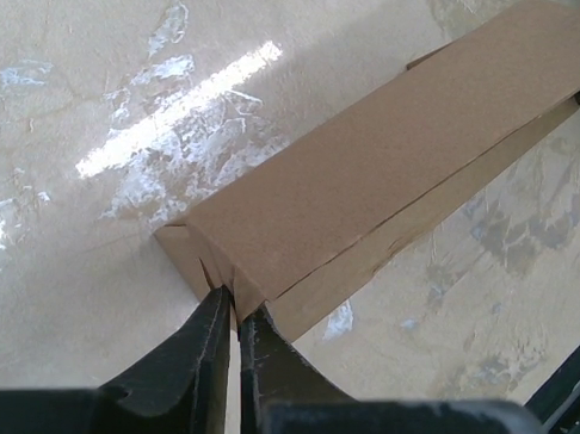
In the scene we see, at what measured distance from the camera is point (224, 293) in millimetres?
136

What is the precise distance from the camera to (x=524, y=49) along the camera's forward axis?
19.1 centimetres

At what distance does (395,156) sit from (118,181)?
0.451 feet

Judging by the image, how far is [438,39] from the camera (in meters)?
0.296

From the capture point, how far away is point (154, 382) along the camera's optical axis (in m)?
0.076

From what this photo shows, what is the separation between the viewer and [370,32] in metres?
0.278

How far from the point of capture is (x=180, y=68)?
0.784 feet

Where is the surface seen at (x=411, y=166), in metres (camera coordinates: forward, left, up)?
(0.164, -0.042, 0.017)

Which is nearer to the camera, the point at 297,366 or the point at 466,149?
the point at 297,366

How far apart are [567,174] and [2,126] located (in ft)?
1.160

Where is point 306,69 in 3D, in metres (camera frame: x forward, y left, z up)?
(0.264, -0.009, 0.083)

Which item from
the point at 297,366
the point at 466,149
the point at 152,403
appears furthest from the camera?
the point at 466,149

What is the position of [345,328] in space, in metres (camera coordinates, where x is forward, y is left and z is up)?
(0.276, -0.032, -0.066)

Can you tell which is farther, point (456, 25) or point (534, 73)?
point (456, 25)

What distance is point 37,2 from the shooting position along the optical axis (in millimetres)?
214

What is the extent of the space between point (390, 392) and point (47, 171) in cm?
23.3

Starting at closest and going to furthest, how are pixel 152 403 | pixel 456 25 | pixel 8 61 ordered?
pixel 152 403 < pixel 8 61 < pixel 456 25

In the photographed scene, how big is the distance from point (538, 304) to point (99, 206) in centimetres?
29.4

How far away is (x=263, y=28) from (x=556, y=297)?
0.888 feet

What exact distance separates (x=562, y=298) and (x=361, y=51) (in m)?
0.226

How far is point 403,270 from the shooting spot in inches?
11.42

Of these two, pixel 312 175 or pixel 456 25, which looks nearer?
pixel 312 175

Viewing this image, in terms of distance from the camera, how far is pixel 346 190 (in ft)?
0.527
